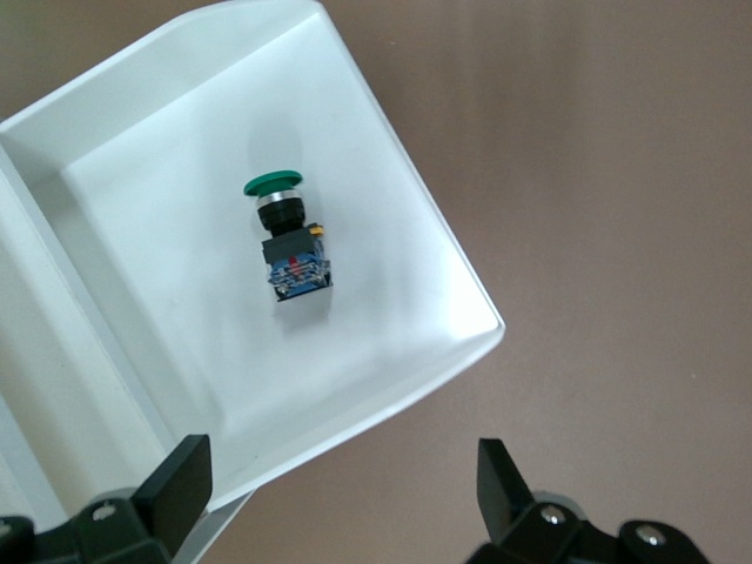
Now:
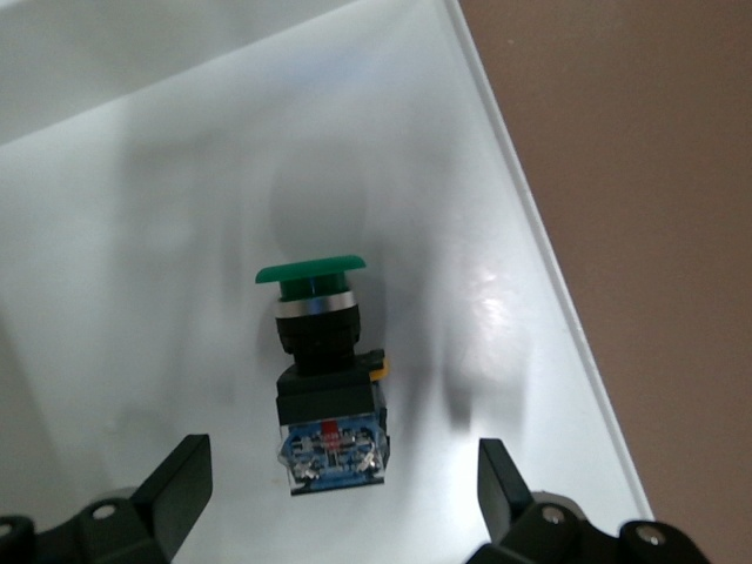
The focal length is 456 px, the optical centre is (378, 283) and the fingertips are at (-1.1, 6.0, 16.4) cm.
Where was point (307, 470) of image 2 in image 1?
[283, 286]
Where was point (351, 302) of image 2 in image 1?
[297, 195]
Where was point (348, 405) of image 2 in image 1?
[301, 247]
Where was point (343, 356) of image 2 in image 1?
[294, 221]
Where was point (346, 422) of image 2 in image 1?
[301, 256]
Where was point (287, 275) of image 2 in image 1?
[258, 182]
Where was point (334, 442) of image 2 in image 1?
[296, 268]
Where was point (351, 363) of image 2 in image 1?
[300, 226]
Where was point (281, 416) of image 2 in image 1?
[266, 259]
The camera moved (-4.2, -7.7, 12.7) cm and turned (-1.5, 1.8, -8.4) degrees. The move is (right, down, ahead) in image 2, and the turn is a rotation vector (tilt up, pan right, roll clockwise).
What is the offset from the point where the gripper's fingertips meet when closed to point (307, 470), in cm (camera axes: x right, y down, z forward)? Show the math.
Match in image 1: (283, 286)
Lens distortion: small
Corrected for the turn = (283, 286) rotated by (1.5, -1.8, 8.4) degrees = (269, 259)
Shift in y = 259 - 470 = -211 px
Pixels from centre = 259 - 283 = -24 px
Depth = (focal length × move down - pixels from centre × move ahead) / shift = (456 × (-7.7) - (-24) × 12.7) / (-211) = (-3511.2 - (-304.8)) / (-211) = -3206.4 / (-211) = 15.2 cm
Right of the camera = (x - centre x) × depth / focal length = (307 - 378) × 15.2 / 456 = -2.4 cm
Down from the camera = (y - centre y) × depth / focal length = (470 - 283) × 15.2 / 456 = 6.2 cm
Offset = (right, down, depth) - fingertips = (-2.4, 6.2, 15.2) - (-1.1, 6.0, 16.4) = (-1.3, 0.2, -1.2) cm
Between the fingers? yes
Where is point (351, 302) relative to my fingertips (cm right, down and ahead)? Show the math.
Match in image 1: (297, 195)
Lens distortion: small
Corrected for the turn = (297, 195) rotated by (1.5, -1.8, 8.4) degrees = (296, 170)
Shift in y = 170 - 302 = -132 px
Pixels from centre = 170 - 283 = -113 px
Depth = (focal length × move down - pixels from centre × move ahead) / shift = (456 × (-7.7) - (-113) × 12.7) / (-132) = (-3511.2 - (-1435.1)) / (-132) = -2076.1 / (-132) = 15.7 cm
Right of the camera = (x - centre x) × depth / focal length = (351 - 378) × 15.7 / 456 = -0.9 cm
Down from the camera = (y - centre y) × depth / focal length = (302 - 283) × 15.7 / 456 = 0.7 cm
Offset = (right, down, depth) - fingertips = (-0.9, 0.7, 15.7) - (-1.1, 6.0, 16.4) = (0.2, -5.3, -0.7) cm
Between the fingers? no
